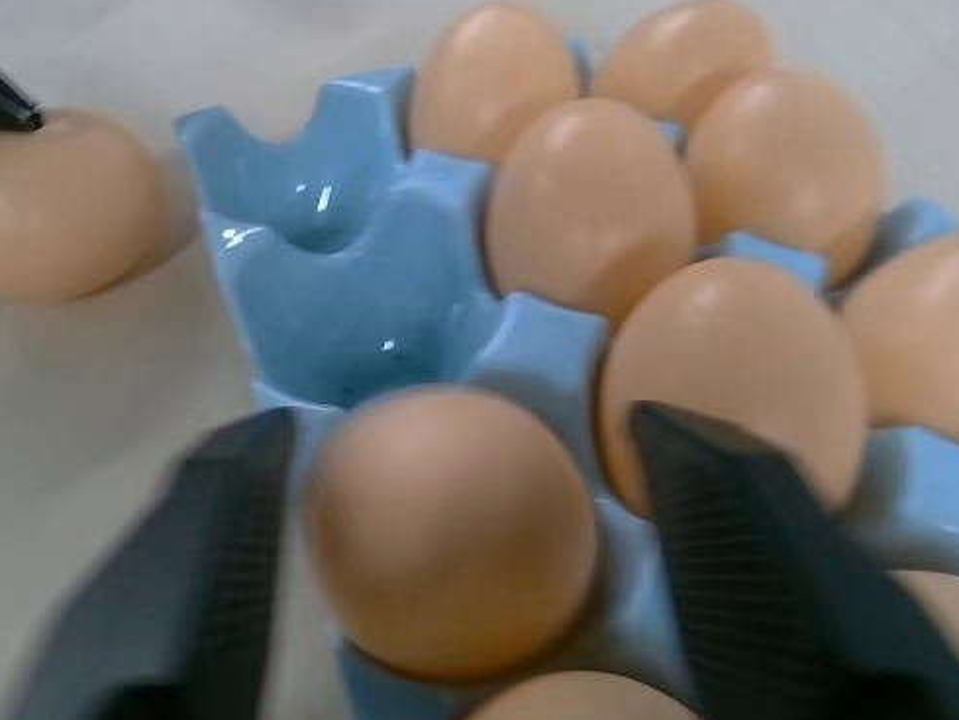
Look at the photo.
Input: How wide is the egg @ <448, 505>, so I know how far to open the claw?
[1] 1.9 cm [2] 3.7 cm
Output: 2
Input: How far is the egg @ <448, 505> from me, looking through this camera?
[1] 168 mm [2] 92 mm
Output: 2
